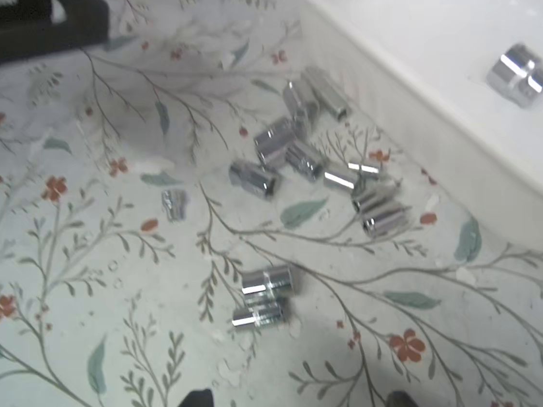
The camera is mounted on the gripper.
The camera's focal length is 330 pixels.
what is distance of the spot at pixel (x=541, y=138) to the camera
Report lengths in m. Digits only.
0.187

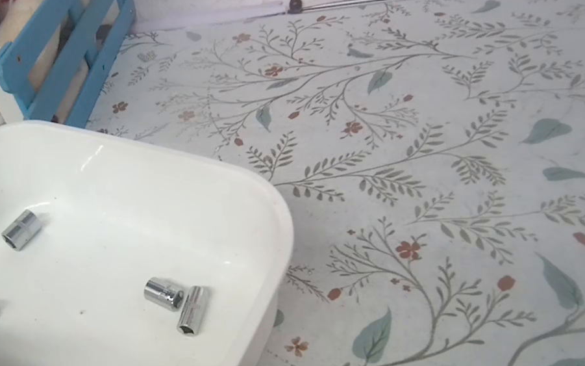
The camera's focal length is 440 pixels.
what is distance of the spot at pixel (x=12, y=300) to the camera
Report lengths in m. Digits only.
0.249

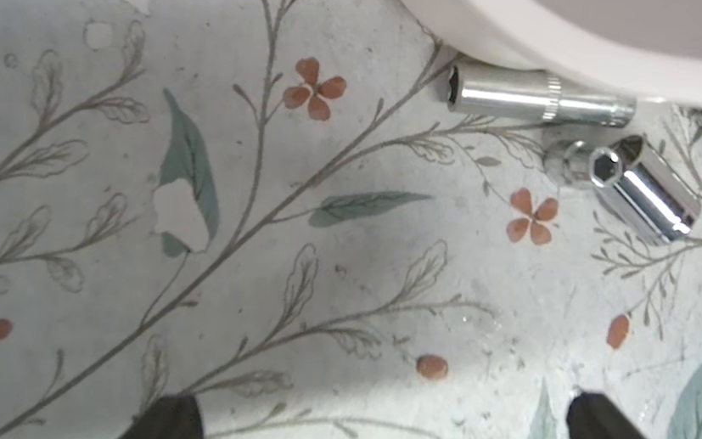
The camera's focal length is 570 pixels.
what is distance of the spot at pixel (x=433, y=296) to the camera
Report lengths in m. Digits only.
0.144

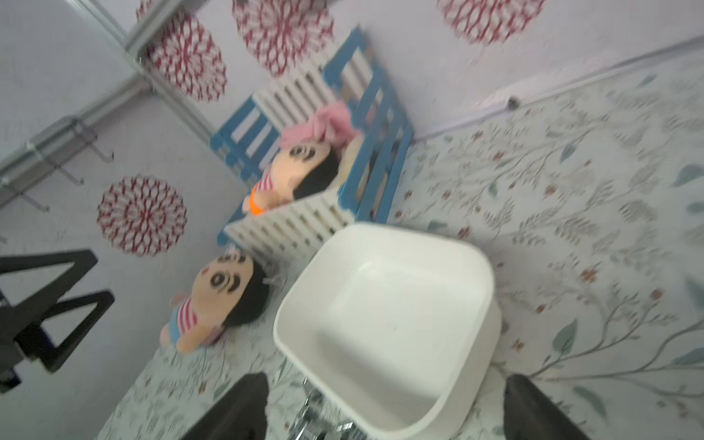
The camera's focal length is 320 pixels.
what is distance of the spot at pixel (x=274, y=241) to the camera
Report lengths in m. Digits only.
0.574

